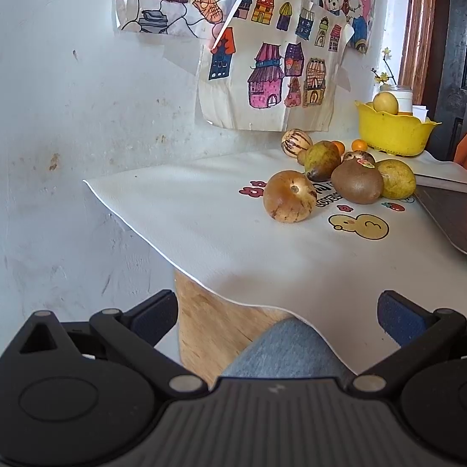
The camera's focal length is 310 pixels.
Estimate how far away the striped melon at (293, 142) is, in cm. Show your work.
True span ≈ 4.8 cm
Opposite edges: (283, 151), (306, 133)
Span in the image = √((306 − 283)² + (151 − 133)²) = 29 px
Distance = focal length × true span ÷ span in the image = 310 × 4.8 ÷ 29 = 51.3 cm
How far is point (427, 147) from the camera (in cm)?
97.0
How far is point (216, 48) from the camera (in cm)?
38.9
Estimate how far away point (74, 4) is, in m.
0.222
